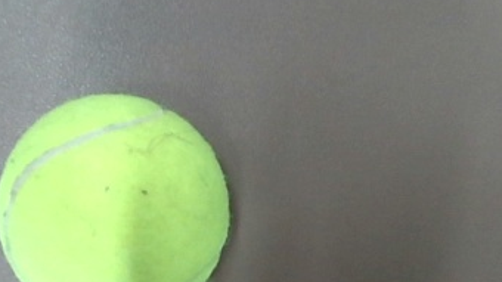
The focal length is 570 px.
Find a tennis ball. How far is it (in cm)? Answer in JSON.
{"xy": [112, 203], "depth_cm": 14.1}
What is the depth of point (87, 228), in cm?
14.2
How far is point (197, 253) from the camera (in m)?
0.154
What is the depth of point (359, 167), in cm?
19.8
